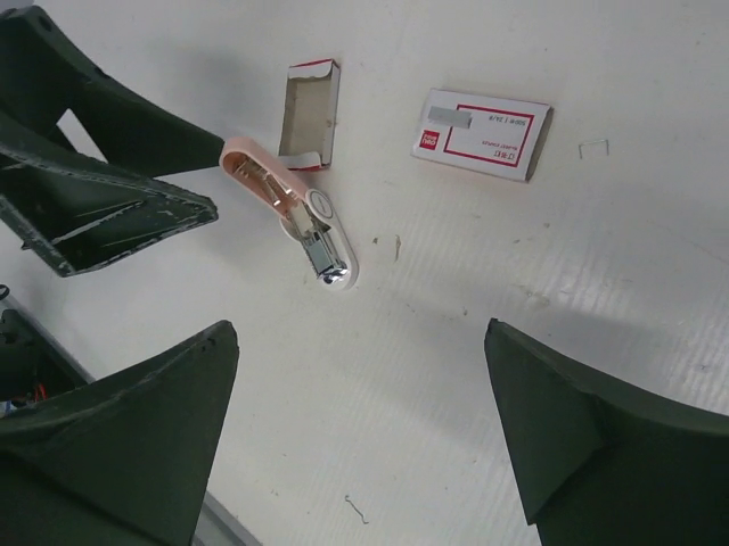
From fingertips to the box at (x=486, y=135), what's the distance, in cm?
about 13.9 centimeters
